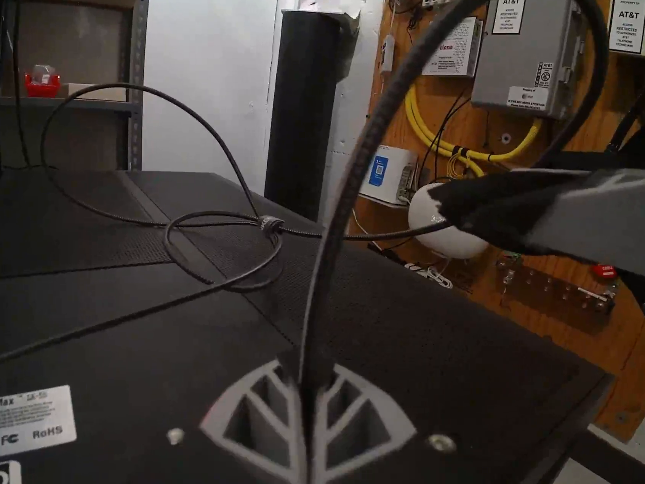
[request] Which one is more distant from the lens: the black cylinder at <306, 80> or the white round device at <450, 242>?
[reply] The black cylinder.
